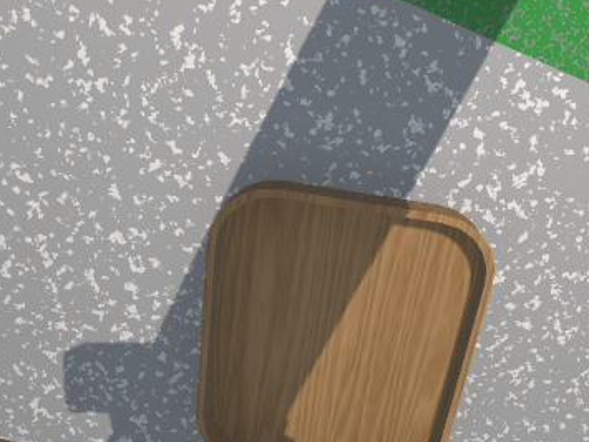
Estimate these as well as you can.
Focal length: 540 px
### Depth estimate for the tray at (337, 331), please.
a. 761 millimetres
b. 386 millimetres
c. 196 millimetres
b.

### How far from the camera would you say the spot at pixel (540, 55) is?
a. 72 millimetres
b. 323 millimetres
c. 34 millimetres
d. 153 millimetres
b.

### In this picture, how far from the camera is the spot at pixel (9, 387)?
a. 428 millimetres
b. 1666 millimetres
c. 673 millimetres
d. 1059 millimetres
a.

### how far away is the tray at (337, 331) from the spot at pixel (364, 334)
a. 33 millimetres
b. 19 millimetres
b.

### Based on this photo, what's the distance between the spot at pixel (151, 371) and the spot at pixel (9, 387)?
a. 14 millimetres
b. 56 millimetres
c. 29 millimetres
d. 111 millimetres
d.

